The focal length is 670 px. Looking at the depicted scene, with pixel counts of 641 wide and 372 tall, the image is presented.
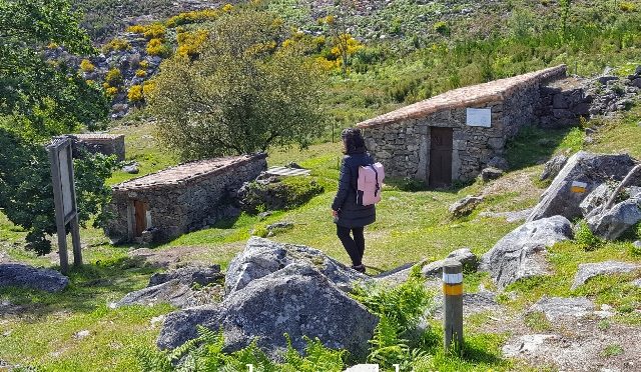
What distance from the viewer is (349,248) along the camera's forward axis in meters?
10.7

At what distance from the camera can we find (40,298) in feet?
37.3

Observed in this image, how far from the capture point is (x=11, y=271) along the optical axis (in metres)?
12.6

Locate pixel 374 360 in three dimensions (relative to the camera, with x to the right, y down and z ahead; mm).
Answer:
(461, 1503, 5793)

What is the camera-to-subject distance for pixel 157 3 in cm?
7894

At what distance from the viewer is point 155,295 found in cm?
945

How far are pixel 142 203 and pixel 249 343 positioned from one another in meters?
16.7

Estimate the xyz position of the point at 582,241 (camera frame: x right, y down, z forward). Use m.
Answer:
(3.61, 0.77, 9.28)

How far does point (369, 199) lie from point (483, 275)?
2029 millimetres

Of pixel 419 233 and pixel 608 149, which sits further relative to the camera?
pixel 608 149

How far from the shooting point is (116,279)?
537 inches

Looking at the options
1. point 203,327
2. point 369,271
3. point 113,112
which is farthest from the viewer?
point 113,112

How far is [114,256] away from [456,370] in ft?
45.9

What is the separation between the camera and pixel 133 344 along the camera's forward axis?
6.55 m

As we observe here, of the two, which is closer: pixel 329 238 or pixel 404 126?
pixel 329 238

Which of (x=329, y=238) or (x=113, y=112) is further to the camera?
(x=113, y=112)

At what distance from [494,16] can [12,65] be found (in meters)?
43.1

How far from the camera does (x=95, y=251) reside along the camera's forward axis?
20250mm

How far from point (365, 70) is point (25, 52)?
32504 millimetres

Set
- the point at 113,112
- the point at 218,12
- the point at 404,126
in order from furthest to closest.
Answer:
the point at 218,12 > the point at 113,112 > the point at 404,126

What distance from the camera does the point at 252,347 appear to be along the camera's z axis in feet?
18.3

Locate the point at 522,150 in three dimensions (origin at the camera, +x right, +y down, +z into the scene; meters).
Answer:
(6.07, -1.07, 20.25)

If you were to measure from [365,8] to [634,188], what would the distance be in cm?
5659
